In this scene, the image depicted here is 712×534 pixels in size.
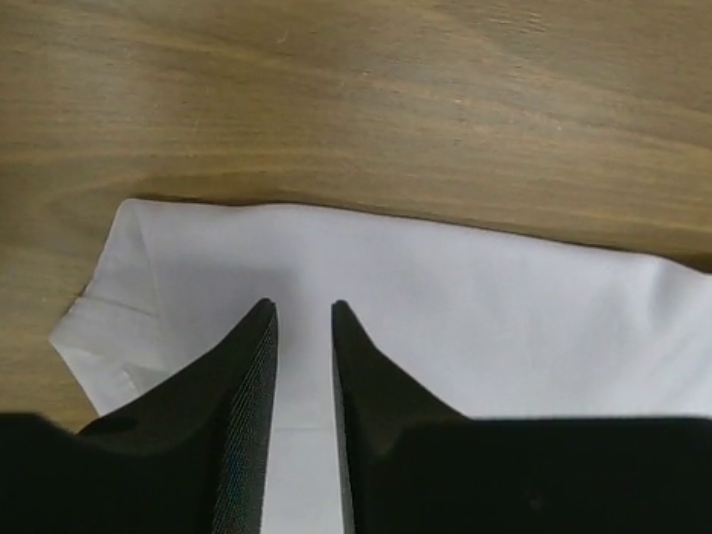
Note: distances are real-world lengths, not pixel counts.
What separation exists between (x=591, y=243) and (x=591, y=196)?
1.6cm

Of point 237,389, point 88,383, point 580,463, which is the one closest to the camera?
point 580,463

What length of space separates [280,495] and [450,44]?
0.154 meters

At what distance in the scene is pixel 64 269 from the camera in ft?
0.536

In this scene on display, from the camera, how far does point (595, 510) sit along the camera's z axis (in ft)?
0.105

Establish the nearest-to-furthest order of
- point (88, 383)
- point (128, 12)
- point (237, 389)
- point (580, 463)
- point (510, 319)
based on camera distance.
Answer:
point (580, 463)
point (237, 389)
point (128, 12)
point (88, 383)
point (510, 319)

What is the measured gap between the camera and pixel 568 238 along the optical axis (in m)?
0.198

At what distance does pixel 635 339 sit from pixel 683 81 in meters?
0.088

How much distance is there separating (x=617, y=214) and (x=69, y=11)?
0.575ft

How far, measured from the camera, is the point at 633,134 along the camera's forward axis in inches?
7.56

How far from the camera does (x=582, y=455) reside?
3.4cm

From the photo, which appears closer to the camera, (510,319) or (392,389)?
(392,389)

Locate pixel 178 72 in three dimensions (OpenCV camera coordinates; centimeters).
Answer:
(-4.8, -5.2, 15.4)

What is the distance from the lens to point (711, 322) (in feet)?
0.723

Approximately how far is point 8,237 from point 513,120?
0.150m

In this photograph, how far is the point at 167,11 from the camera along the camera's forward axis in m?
0.149

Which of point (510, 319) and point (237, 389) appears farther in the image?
point (510, 319)

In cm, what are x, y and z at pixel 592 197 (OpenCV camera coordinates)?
(7.7, -2.3, 19.6)

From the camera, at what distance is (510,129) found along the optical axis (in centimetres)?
18.1

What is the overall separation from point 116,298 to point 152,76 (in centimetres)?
6.3

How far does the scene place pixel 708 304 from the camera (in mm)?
217

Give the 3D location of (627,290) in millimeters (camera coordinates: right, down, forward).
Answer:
(92, 8, 207)
